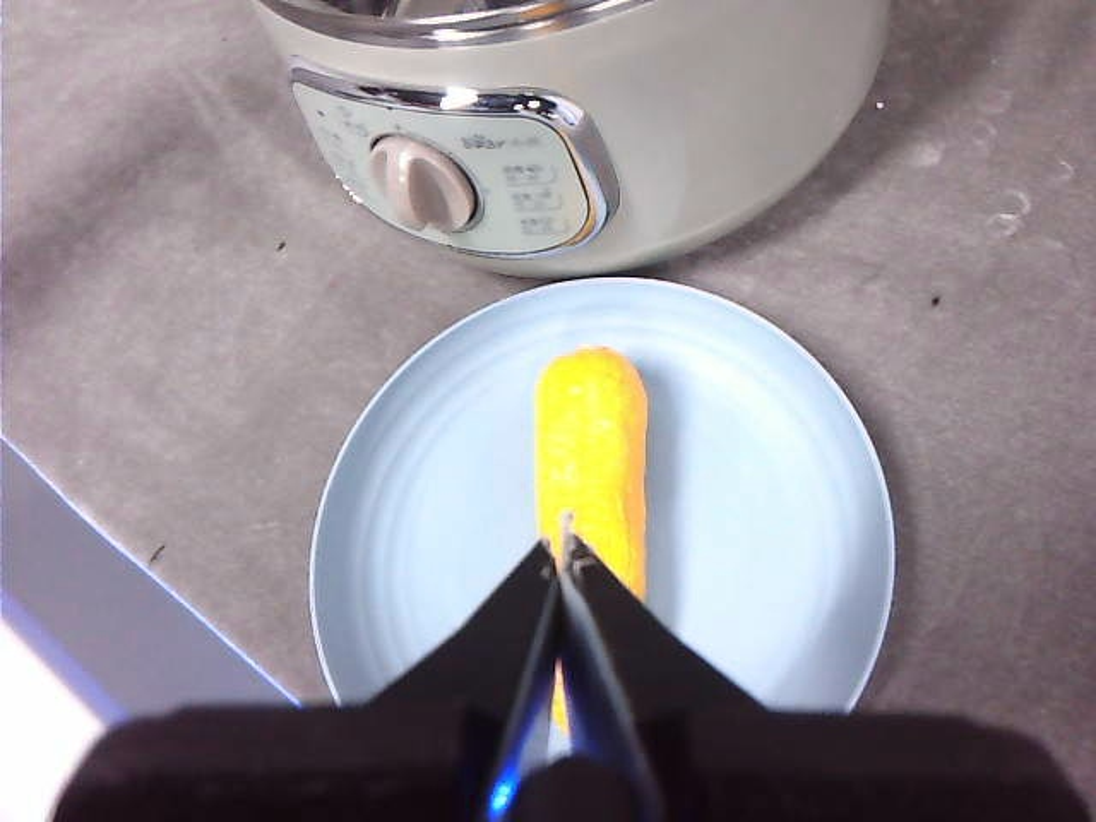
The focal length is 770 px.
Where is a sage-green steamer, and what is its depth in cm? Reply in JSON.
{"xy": [718, 120], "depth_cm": 25.4}
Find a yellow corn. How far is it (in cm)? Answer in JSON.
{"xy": [593, 451], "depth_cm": 25.6}
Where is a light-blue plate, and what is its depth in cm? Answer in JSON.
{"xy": [771, 514], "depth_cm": 27.2}
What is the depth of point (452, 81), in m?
0.237
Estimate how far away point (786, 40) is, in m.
0.243
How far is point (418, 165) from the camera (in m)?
0.263
